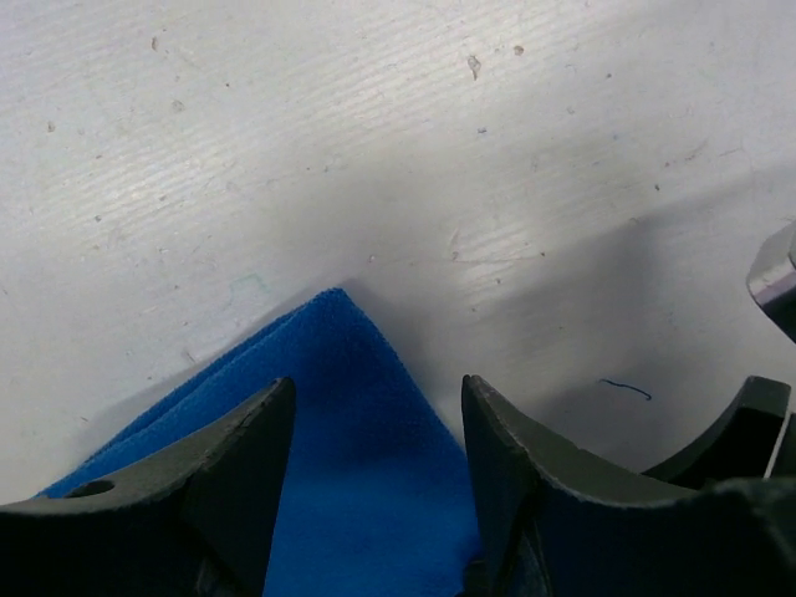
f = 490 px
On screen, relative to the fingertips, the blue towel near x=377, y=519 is lower.
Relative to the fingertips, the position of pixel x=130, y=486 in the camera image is lower.
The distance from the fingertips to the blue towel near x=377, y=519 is 0.072 meters.
